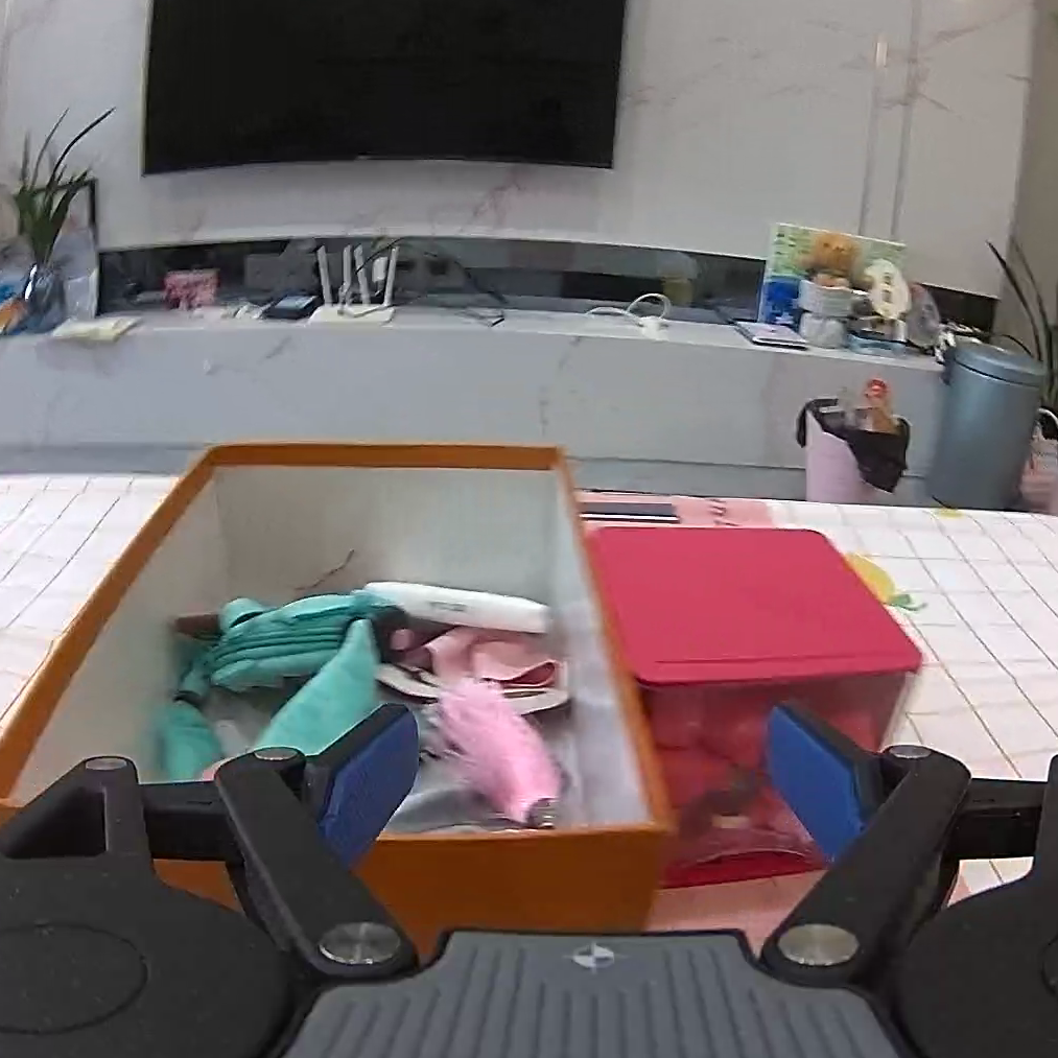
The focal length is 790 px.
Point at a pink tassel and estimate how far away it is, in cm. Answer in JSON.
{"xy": [499, 743], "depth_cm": 33.1}
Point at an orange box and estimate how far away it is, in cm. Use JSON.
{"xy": [98, 661], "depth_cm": 28.0}
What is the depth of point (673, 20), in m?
1.635
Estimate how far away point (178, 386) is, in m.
1.715
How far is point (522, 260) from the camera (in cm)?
191.8
